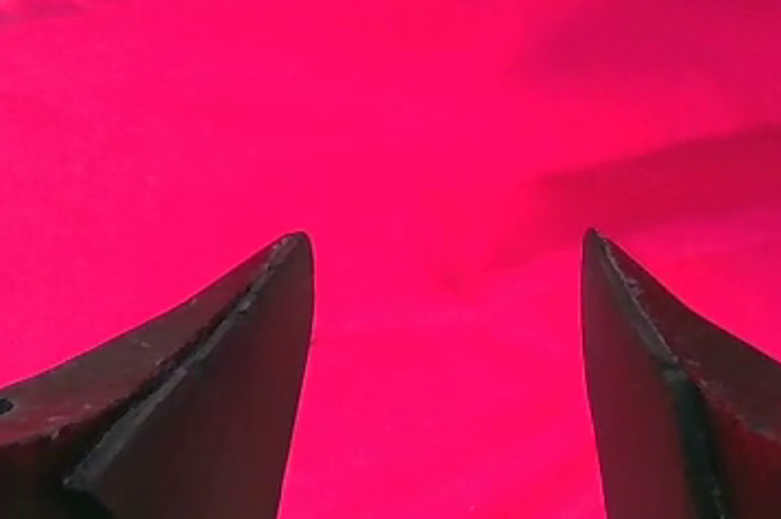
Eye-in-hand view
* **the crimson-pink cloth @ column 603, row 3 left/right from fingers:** 4 centimeters right
